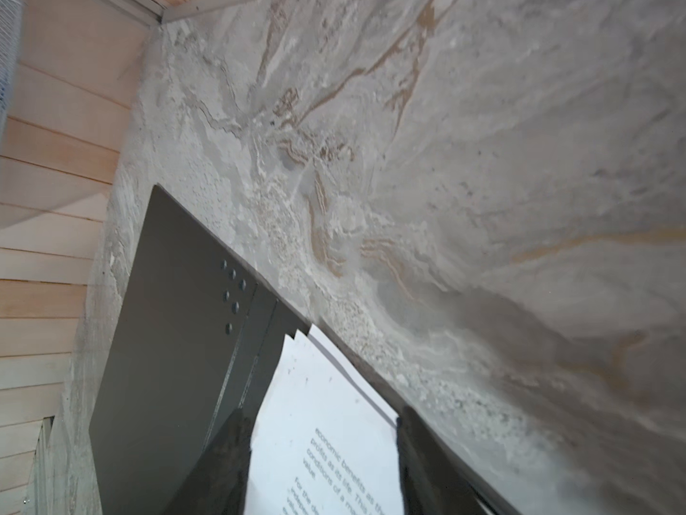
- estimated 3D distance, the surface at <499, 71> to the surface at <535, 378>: 10 cm
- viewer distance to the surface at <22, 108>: 42 cm
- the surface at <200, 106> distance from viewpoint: 29 cm
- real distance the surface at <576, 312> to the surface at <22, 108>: 66 cm
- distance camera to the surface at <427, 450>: 8 cm
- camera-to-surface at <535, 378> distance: 10 cm
